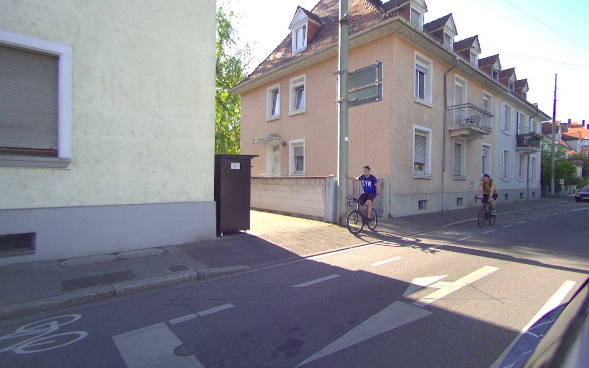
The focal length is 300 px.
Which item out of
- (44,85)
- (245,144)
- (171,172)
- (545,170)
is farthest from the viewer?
(545,170)

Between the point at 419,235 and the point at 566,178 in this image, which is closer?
the point at 419,235

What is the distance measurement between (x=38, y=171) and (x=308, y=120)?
1217cm

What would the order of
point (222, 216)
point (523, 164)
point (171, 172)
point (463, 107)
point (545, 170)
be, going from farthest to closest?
point (545, 170) → point (523, 164) → point (463, 107) → point (222, 216) → point (171, 172)

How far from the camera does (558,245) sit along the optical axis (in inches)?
291

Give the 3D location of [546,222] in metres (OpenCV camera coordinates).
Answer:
(9.90, 1.56, 11.80)

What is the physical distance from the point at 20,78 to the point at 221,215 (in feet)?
14.4

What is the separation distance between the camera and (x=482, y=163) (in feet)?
60.3

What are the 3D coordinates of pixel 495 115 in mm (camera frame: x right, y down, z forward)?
(13284, -4071, 19767)

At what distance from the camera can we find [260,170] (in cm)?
1916

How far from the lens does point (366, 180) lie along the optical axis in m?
9.27

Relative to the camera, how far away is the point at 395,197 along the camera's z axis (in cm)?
1218

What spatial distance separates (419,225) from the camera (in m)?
10.5

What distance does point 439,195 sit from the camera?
48.2 ft

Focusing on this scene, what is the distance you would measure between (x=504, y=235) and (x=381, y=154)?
513 centimetres

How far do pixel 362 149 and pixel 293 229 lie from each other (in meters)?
6.23

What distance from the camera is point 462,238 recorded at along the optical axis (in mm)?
8265

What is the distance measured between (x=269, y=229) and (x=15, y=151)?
5477 millimetres

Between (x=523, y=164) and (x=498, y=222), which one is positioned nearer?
(x=498, y=222)

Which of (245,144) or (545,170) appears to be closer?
(245,144)

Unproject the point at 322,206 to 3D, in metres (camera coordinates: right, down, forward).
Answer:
(1.08, 0.85, 10.28)

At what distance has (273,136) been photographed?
56.7ft

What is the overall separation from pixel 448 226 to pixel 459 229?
67 cm
